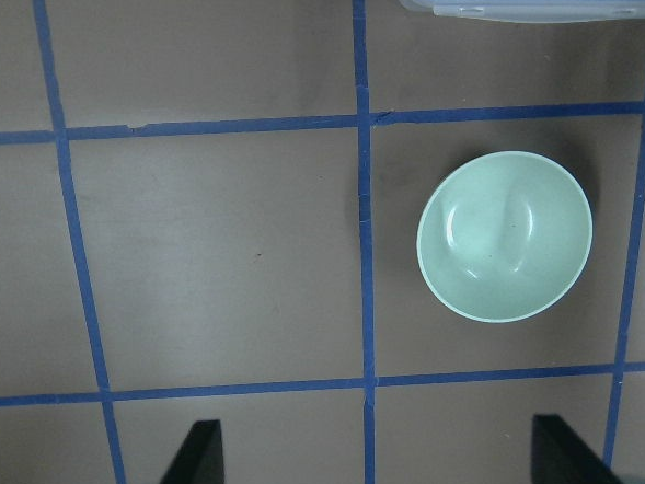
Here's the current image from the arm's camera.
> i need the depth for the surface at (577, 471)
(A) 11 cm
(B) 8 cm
A
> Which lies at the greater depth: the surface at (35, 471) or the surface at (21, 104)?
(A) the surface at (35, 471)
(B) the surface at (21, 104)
A
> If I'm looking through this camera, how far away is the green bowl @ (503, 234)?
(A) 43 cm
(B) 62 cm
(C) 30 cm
A
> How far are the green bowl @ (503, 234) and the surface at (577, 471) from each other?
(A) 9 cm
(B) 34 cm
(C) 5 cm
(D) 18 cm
B
